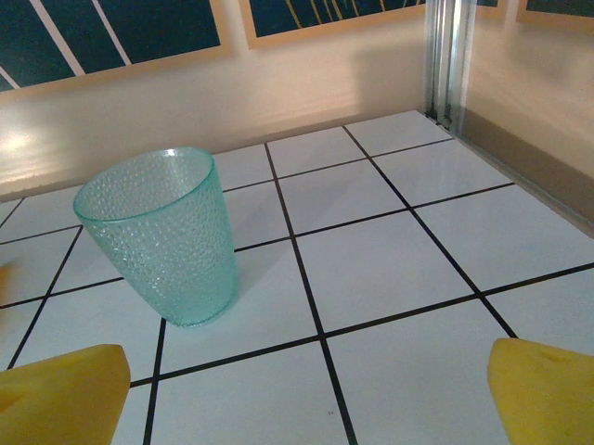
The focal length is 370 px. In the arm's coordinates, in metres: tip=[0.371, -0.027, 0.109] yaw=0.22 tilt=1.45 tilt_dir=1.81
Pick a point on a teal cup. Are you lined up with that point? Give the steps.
Teal cup: at (170, 250)
Going straight down, the gripper lands: below the picture
Offset right in the picture ≈ -0.073 m
Offset up in the picture ≈ 0.092 m
Picture right, in the arm's axes = (cos(yaw), sin(yaw)) = (cos(0.22), sin(0.22)) = (0.976, 0.218)
Picture up, in the arm's axes = (-sin(yaw), cos(yaw)) = (-0.218, 0.976)
Move = offset right × picture right + offset up × picture up = -0.073 × (0.976, 0.218) + 0.092 × (-0.218, 0.976) = (-0.091, 0.074) m
Target = tip + move = (0.371, -0.027) + (-0.091, 0.074) = (0.280, 0.047) m
Length of the move = √((-0.091)² + 0.074²) = 0.117 m
Lined up (within 0.02 m)? 0.117 ≥ 0.02, so no
